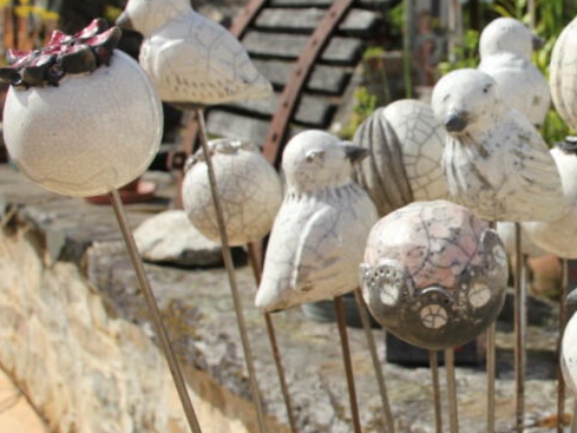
> What's nearer the camera in this picture, the pink ceramic ball located at (x=434, y=274) or the metal rod stake located at (x=358, y=424)? Format: JSON
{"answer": "pink ceramic ball"}
> What depth does the camera see the garden stake decoration located at (x=197, y=85) at, in millimetres? A rough figure will do. Format: JSON
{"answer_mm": 729}
> Compare the depth of point (x=418, y=250) and point (x=305, y=172); which is closer to the camera? Format: JSON
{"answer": "point (x=418, y=250)"}
> How far back from the lens is point (x=327, y=178), in millimetres? A rough figure will do. Format: JSON
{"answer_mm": 692}
> What is the depth value of point (x=342, y=170), in millimetres? A rough figure will do. Format: JSON
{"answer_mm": 700}
> Using depth, how far is point (x=305, y=172) from the metal rod stake located at (x=358, y=424), in millimetres? A rough figure will do. Format: JSON
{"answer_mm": 190}
